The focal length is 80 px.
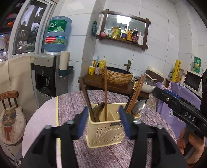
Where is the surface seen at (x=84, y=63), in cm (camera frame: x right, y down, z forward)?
(-22.8, -27.8, 89.3)

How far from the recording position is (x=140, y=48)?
3.296 ft

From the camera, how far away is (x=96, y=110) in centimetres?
19.0

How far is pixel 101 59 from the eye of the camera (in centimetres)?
114.8

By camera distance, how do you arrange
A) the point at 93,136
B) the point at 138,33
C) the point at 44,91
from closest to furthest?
the point at 93,136 < the point at 44,91 < the point at 138,33

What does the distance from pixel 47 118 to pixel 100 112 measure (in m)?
0.266

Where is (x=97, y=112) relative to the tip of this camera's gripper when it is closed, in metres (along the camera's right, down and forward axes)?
(-0.016, 0.029, 0.060)

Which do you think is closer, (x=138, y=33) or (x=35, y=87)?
(x=35, y=87)

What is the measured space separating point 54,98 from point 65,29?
0.650m

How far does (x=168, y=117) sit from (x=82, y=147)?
3.368 ft

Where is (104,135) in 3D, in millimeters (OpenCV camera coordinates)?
(1, 134, 188)

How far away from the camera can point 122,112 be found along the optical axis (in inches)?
4.09

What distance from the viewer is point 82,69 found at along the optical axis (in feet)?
2.868

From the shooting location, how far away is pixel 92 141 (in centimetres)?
19.5

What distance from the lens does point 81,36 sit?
0.702m

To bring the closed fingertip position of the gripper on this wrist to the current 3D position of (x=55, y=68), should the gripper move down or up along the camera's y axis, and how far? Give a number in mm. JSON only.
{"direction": "up", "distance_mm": 197}

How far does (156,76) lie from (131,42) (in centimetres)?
56.7

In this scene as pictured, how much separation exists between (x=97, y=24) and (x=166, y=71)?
4.375 feet

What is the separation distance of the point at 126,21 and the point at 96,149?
1.435m

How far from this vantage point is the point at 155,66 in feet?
3.451

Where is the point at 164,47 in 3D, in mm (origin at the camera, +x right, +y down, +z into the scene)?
(1013, -649, 901)

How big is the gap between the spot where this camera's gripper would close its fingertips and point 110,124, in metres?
0.068

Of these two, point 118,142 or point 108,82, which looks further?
point 108,82

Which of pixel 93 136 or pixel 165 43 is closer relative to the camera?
pixel 93 136

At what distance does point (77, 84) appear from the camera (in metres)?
0.911

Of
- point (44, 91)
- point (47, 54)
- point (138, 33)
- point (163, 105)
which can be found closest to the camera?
point (47, 54)

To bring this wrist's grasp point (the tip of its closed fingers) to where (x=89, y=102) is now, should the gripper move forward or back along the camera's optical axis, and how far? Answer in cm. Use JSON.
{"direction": "forward", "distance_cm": 4.9}
